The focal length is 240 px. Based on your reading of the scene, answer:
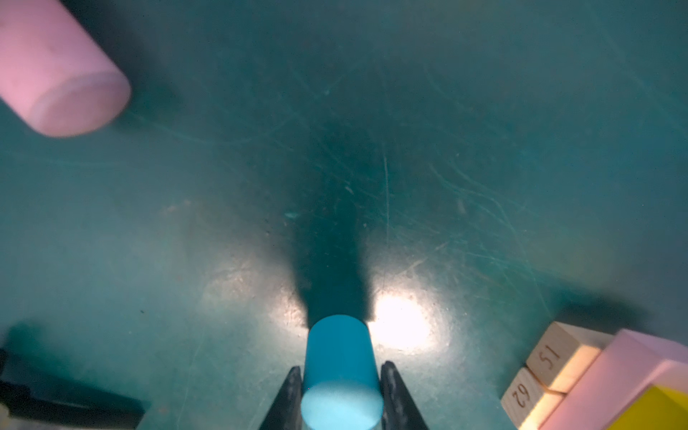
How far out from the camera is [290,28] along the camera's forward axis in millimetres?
73

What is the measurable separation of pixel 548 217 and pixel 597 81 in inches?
1.69

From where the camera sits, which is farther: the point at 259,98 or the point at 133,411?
the point at 133,411

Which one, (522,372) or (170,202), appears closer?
(170,202)

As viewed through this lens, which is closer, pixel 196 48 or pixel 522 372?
pixel 196 48

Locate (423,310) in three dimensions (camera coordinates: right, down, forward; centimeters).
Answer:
(3.8, 3.0, 10.8)

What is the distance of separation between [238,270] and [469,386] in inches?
4.99

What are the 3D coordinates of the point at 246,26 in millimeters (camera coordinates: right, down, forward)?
(-28, -60, 72)

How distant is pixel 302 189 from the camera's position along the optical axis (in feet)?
0.293

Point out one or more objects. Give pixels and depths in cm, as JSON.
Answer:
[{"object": "tan bars", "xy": [550, 368], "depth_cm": 10.7}, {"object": "teal cylinder", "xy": [339, 344], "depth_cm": 9.3}]

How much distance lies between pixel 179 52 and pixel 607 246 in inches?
6.69

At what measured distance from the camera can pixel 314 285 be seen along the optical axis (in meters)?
0.103

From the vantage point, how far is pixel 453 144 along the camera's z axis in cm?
8.4

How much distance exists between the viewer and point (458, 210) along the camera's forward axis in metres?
0.092

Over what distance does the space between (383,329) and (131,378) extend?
127 millimetres

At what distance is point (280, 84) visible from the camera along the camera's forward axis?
7.8 cm

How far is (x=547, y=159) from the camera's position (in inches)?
3.40

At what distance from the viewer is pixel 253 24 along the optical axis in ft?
0.237
